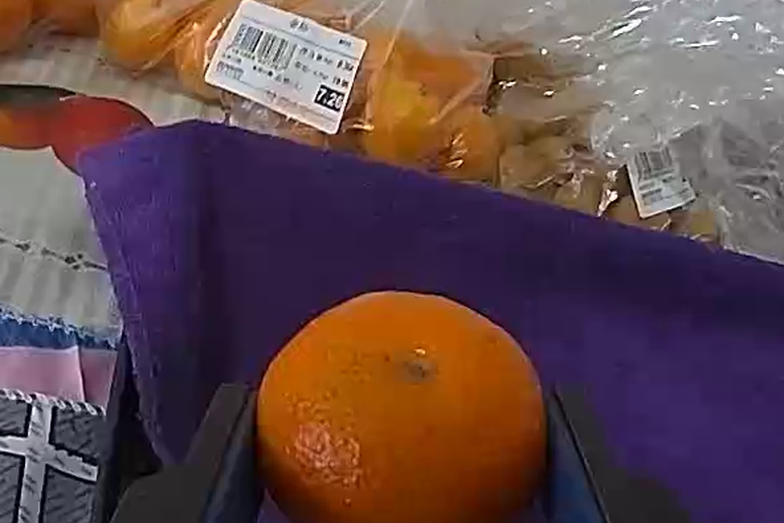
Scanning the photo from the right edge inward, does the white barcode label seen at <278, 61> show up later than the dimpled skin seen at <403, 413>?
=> Yes.
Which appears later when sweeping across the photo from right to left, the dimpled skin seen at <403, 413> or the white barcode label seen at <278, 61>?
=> The white barcode label.
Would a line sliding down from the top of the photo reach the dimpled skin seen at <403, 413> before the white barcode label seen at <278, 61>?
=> No.
